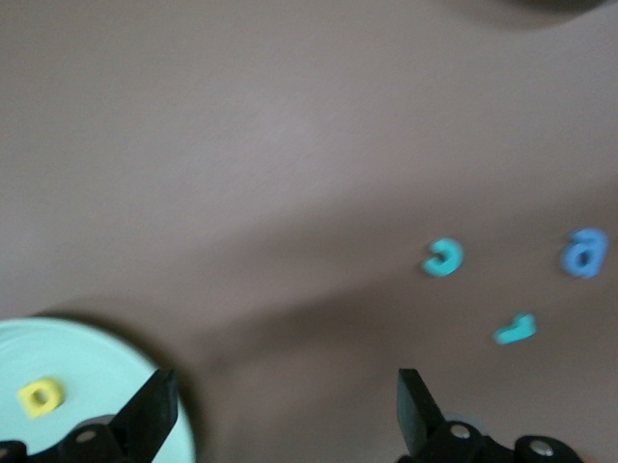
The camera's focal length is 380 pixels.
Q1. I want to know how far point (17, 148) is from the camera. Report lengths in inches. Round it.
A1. ~10 in

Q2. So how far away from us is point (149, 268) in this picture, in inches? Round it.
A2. ~10 in

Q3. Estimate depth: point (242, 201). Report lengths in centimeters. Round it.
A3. ~26 cm

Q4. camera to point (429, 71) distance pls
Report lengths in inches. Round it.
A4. ~10 in

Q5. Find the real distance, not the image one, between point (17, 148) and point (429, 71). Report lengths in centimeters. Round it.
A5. ~28 cm

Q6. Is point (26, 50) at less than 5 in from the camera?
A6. No

